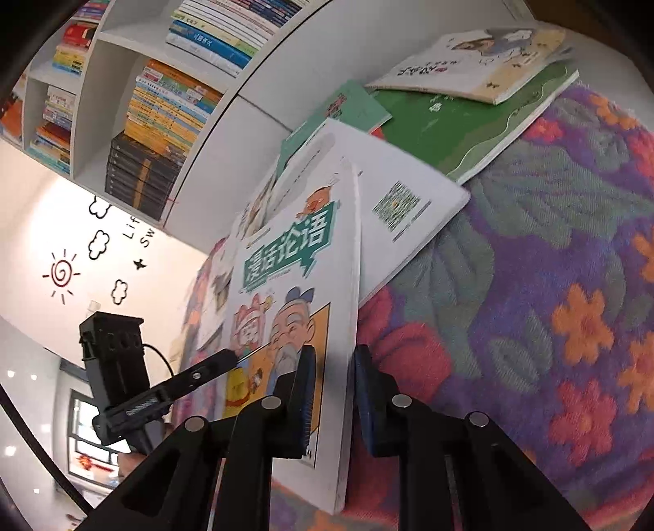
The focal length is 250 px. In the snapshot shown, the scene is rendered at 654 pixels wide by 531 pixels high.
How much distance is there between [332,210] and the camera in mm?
172

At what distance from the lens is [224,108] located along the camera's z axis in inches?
13.52

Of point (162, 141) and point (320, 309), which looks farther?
point (162, 141)

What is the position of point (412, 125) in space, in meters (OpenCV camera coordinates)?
(0.064, -0.128, 0.158)

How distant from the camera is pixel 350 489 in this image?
0.094 m

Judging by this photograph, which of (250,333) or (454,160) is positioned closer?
(454,160)

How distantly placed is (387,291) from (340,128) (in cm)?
18.6

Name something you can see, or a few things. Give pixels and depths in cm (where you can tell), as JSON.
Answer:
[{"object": "green book", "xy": [470, 126], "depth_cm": 11.7}, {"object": "white bookshelf", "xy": [102, 135]}, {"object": "comic book", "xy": [294, 286], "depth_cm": 17.2}]

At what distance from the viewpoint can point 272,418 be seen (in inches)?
2.79

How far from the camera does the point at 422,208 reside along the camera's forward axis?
0.407 ft

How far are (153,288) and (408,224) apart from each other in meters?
1.890

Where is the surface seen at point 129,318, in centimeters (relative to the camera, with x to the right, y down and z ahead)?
(-22.9, 3.4, 21.9)

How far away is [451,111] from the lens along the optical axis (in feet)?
0.439

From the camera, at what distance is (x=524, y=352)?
69mm

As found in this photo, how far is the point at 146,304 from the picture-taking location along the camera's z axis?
142.1cm

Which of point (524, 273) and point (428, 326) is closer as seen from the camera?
point (524, 273)

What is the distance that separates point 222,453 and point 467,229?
136 millimetres

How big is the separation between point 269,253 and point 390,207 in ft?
0.397
